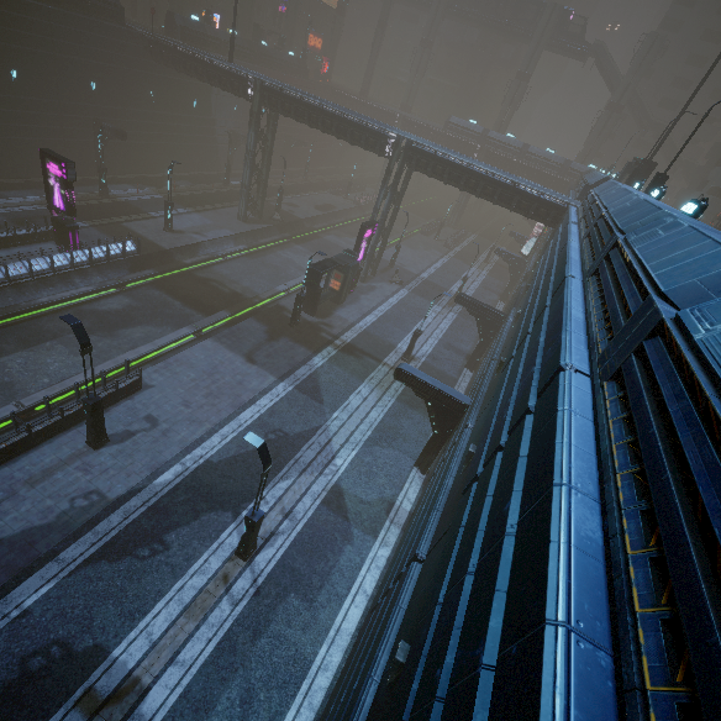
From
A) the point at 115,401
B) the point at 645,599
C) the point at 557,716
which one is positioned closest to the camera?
the point at 557,716

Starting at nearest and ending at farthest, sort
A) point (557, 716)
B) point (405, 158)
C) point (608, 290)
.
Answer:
point (557, 716) → point (608, 290) → point (405, 158)

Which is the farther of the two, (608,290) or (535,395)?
(608,290)

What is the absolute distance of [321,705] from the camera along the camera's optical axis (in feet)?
37.1

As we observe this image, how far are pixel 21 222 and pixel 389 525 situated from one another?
31.5m

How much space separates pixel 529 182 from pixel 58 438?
33018 mm

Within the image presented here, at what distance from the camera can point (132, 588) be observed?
12.1 m

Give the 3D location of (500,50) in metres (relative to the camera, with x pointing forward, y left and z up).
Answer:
(75.11, -25.61, 56.94)

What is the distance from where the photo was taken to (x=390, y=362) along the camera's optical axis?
27401 mm

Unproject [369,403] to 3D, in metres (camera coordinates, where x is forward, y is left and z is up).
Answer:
(23.12, -0.51, -2.51)

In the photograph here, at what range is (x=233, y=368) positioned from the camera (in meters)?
21.8

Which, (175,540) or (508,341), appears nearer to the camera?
(175,540)

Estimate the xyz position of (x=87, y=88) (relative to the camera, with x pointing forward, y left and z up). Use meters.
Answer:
(33.66, 23.38, 23.21)

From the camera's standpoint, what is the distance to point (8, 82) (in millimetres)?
28915

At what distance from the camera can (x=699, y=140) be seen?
66.9 m

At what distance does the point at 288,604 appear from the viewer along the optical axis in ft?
43.2

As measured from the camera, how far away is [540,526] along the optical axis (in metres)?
3.77

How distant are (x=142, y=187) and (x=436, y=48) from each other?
218ft

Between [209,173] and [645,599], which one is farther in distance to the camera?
[209,173]

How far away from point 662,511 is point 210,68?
142ft

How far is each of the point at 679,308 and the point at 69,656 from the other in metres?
15.8

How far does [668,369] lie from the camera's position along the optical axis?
4.24 metres

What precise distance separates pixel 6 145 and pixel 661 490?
4416cm
